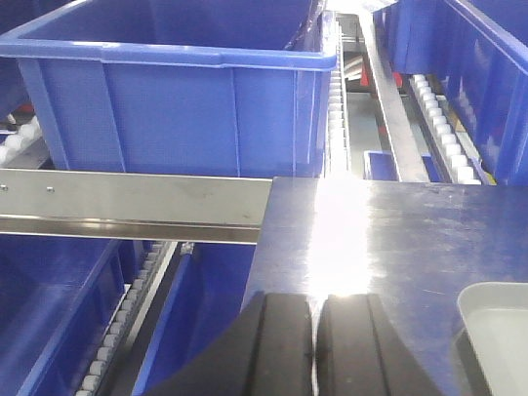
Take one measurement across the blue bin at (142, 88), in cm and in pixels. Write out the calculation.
Real span ≈ 31.8 cm
Endpoints: (28, 88), (328, 88)
Span in the image = 328 - 28 = 300 px
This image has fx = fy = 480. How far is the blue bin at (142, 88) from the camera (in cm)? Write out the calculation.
Distance = focal length · real span / span in the image = 480 · 31.8 / 300 = 50.9 cm
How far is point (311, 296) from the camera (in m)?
0.356
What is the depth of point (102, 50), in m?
0.475
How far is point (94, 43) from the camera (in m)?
0.483
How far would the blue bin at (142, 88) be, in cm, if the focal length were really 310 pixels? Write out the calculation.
Distance = focal length · real span / span in the image = 310 · 31.8 / 300 = 32.9 cm
